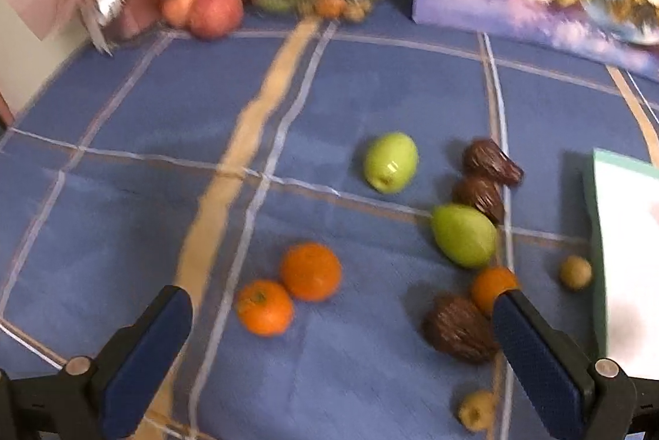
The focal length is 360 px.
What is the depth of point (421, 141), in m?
0.314
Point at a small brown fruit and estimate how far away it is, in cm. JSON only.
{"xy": [475, 412], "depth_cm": 17.1}
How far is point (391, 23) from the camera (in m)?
0.438
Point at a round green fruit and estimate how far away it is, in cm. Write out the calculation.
Position in the image: (465, 234)
Endpoints: (463, 205), (463, 267)
Size in pixels = 267 - 205 = 62 px
True size ≈ 4.2 cm
Distance = focal length × true size / size in pixels = 360 × 4.2 / 62 = 24.4 cm
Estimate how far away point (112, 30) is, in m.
0.421
